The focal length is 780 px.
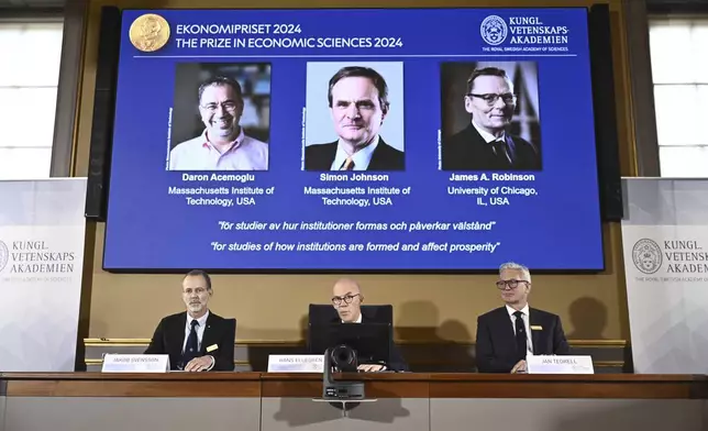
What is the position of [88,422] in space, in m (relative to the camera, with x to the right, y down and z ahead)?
(-1.08, 0.84, 3.17)

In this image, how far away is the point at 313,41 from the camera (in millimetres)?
5180

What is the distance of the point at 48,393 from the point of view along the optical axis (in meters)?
3.21

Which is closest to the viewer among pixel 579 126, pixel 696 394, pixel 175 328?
pixel 696 394

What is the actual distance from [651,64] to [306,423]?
364 centimetres

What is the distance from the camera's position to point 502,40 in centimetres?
514

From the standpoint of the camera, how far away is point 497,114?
5.04m

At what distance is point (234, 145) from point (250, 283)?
0.89m

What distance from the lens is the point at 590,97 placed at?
16.5ft

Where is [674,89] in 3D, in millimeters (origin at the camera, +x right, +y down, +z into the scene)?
(2198, -863, 5344)

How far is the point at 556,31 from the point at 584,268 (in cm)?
159

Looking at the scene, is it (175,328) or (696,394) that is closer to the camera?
(696,394)

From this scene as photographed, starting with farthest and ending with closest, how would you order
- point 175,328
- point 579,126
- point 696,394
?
point 579,126 > point 175,328 > point 696,394

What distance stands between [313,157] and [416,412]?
2.24 meters

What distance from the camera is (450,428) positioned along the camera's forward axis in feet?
10.2

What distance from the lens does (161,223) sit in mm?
4891

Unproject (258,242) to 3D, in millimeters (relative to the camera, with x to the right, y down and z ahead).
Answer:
(-594, 168, 4867)

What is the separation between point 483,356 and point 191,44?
2.82 metres

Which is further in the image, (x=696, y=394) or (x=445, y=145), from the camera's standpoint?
(x=445, y=145)

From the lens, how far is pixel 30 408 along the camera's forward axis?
320cm

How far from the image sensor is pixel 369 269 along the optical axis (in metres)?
4.85

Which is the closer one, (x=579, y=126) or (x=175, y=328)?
(x=175, y=328)

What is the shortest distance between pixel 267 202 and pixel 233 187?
24 centimetres
